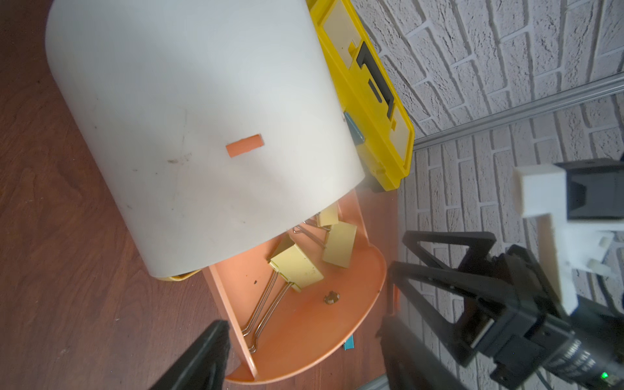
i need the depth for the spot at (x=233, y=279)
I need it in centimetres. The estimated depth of the spot at (x=233, y=279) from the camera is 18.3 centimetres.
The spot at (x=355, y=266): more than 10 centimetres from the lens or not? yes
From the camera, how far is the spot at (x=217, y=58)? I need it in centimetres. The camera is separated from the spot at (x=217, y=58) by 13.1 centimetres.
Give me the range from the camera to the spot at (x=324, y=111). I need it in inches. The distance between the lens and the spot at (x=324, y=111) is 7.1 inches.
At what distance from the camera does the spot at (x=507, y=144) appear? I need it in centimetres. The spot at (x=507, y=144) appears at a camera distance of 65.4 centimetres.
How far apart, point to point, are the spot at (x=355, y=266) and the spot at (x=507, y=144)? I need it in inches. From the spot at (x=355, y=266) to the spot at (x=507, y=144) it is 28.0 inches.
